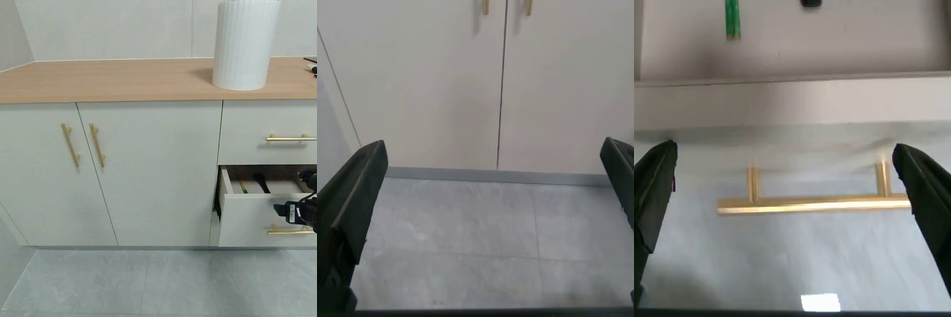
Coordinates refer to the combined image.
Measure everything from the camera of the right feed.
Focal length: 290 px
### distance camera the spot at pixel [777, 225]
28.8 cm

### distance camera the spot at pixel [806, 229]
29.0 cm

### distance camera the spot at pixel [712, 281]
27.0 cm

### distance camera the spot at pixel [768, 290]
27.3 cm

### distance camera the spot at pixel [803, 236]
28.9 cm

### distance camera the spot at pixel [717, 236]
27.9 cm

